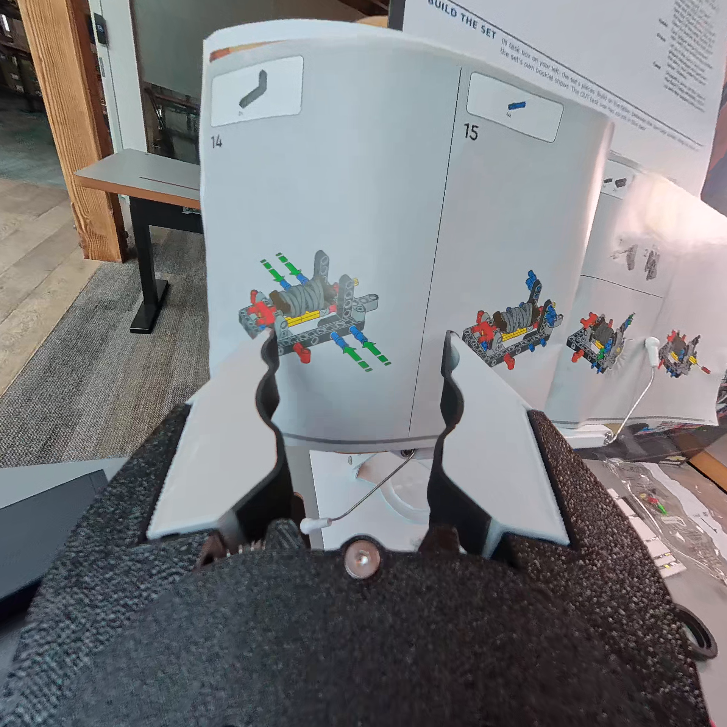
From the viewpoint of this shot, is the point at x=678, y=417 under 13 cm away? Format: JSON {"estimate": false}
The point at x=160, y=127 vs the point at x=517, y=145: how much deeper into the scene is the first in cm? Format: JSON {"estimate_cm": 251.4}
Need to know the nearer one: the point at x=210, y=456 or the open instruction booklet at x=334, y=197. Format: JSON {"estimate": "point at x=210, y=456"}
The point at x=217, y=687 is it farther from camera than the point at x=713, y=7? Format: JSON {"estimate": false}
Measure how far the open instruction booklet at x=334, y=197 and the point at x=678, y=417 are from each other. Answer in cm. Format: JSON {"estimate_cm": 39.2}
